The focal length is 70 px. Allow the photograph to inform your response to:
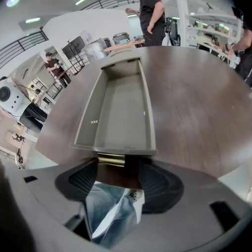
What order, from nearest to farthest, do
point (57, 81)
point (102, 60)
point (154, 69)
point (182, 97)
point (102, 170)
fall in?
1. point (102, 170)
2. point (182, 97)
3. point (154, 69)
4. point (102, 60)
5. point (57, 81)

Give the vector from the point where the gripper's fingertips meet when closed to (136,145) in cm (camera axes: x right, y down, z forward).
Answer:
(3.9, -2.0, 0.8)

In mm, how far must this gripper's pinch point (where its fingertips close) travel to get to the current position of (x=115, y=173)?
35

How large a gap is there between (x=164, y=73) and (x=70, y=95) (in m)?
0.40

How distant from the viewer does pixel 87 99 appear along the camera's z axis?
221 millimetres

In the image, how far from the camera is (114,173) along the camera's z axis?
4.56 inches

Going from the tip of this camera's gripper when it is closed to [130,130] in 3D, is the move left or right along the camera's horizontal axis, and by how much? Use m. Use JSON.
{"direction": "right", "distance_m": 0.029}

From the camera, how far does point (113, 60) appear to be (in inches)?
6.56

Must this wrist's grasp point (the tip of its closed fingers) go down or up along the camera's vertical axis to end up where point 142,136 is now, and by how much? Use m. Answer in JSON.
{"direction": "up", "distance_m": 0.034}

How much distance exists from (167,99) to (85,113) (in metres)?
0.17

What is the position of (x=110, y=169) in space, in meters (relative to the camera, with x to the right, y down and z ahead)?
(-0.027, 0.078, 0.120)

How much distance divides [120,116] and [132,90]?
0.07 metres

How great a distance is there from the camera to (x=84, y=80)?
0.32 m

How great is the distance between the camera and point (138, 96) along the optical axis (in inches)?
6.13

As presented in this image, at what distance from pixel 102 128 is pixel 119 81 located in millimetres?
127

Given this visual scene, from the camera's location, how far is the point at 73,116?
0.20 metres

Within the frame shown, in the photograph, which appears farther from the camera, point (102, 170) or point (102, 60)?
point (102, 60)

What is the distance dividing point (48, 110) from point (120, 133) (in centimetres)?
288.2

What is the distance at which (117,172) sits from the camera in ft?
0.38

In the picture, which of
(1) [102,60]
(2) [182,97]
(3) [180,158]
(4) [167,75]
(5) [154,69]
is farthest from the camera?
(1) [102,60]

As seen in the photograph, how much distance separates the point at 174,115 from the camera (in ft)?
0.45

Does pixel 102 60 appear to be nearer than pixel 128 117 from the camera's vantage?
No

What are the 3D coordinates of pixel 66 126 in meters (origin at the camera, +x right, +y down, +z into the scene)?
(-0.182, 0.003, 0.187)

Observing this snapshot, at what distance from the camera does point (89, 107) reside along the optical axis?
0.12 meters

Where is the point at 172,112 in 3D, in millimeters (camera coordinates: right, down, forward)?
(94, -26, 140)

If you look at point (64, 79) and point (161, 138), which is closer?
point (161, 138)

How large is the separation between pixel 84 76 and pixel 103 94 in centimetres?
36.4
